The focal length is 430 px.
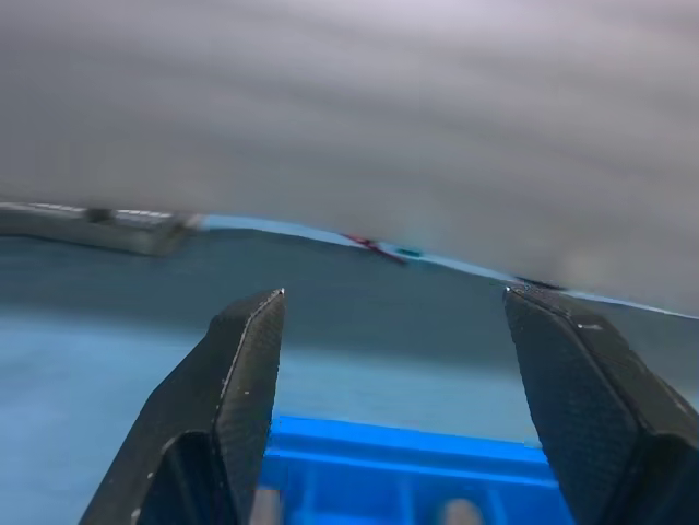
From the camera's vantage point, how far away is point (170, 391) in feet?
0.217

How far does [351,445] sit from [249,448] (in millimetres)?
184

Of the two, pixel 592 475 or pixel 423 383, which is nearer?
pixel 592 475

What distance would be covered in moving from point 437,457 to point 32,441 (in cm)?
24.7

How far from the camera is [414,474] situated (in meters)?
0.239

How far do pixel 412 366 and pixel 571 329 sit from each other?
0.345 metres

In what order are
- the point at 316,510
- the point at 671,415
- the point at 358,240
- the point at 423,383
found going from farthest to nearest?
the point at 358,240, the point at 423,383, the point at 316,510, the point at 671,415

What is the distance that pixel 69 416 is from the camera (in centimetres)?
28.5

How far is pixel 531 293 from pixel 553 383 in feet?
0.072

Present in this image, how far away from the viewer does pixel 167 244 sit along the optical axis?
56.2 centimetres

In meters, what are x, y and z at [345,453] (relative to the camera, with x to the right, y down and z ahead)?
(-0.004, 0.107, 0.241)

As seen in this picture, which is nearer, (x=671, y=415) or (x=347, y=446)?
(x=671, y=415)

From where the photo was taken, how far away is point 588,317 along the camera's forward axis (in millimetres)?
79

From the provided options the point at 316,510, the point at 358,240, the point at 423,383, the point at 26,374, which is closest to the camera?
the point at 316,510

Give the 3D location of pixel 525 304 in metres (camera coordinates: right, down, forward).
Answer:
(0.038, 0.009, 0.093)

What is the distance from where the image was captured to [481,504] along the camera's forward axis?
0.237m

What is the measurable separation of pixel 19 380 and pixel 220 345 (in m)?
0.327

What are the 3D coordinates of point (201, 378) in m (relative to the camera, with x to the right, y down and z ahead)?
(-0.024, 0.018, 0.067)

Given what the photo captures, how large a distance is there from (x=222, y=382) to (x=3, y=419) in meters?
0.302

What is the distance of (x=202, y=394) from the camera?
65 millimetres

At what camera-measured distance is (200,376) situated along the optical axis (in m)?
0.068

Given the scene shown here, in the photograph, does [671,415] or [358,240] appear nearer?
[671,415]

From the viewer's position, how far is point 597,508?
0.066 meters
